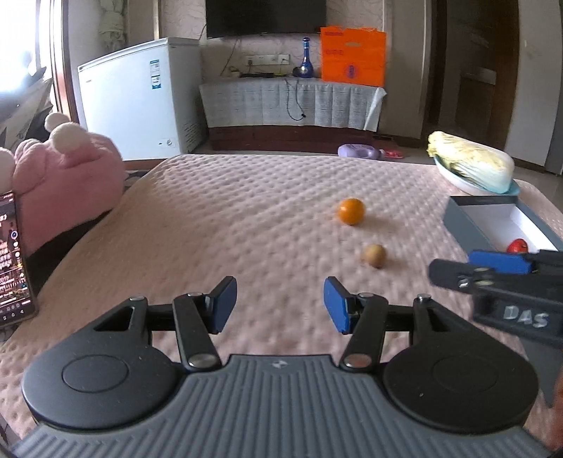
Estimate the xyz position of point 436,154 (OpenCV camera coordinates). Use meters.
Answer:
(0.322, -0.139, 0.464)

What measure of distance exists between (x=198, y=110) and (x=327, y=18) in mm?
1219

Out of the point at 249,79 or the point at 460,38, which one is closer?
the point at 249,79

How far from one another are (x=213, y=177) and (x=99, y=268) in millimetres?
248

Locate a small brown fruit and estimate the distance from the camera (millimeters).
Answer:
(374,255), 259 millimeters

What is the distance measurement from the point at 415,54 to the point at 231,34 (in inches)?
56.71

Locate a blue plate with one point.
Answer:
(512, 189)

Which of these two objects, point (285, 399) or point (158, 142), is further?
point (158, 142)

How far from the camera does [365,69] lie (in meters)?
1.391

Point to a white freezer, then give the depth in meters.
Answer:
(141, 99), 1.413 meters

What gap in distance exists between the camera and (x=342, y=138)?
1.679 m

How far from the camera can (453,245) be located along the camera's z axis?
28.7cm

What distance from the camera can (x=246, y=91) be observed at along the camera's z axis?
1569 millimetres

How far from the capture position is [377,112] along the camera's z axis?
1.524m

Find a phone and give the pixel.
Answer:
(11, 257)

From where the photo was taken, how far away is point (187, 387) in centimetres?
4.9

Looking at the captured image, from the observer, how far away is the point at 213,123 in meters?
1.735

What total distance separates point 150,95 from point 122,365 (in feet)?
5.846

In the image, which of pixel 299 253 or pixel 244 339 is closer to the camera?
pixel 244 339

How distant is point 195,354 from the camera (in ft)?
0.203

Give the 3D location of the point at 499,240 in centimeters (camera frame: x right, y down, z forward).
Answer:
(31.6, 2.8, 28.2)
